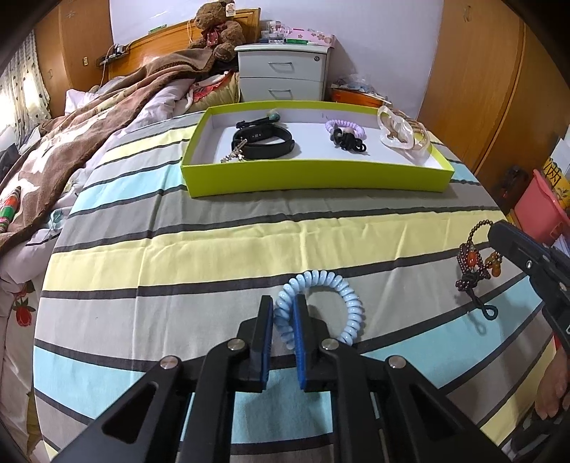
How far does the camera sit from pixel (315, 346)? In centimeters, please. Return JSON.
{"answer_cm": 7.6}

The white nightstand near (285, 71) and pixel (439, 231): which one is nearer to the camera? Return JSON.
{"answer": "pixel (439, 231)"}

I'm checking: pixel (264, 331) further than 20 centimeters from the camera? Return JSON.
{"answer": false}

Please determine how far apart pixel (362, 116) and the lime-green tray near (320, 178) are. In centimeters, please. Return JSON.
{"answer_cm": 17.7}

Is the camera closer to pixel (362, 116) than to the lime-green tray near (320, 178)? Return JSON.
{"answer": false}

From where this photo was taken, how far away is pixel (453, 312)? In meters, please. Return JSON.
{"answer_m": 0.124}

